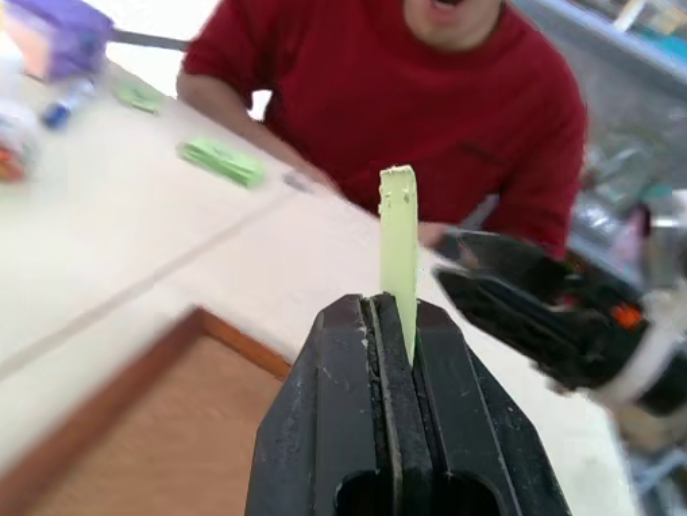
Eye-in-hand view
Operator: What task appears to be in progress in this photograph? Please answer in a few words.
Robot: Picking up pale green strips
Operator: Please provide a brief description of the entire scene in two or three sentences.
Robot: A black gripper holds a thin, pale green piece upright above a white work surface, with a second dark robotic gripper visible to the right. A person in a red top is on the far side of the surface, on which several other items lie. A brown tray occupies the lower left, and the background on the right is cluttered and blurred.
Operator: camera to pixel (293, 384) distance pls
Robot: About 0.071 meters.
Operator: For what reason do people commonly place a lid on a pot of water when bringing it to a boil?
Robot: A lid traps heat and steam, which helps the water boil more quickly.
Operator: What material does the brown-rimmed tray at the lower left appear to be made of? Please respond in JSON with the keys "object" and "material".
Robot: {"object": "tray", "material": "wood"}
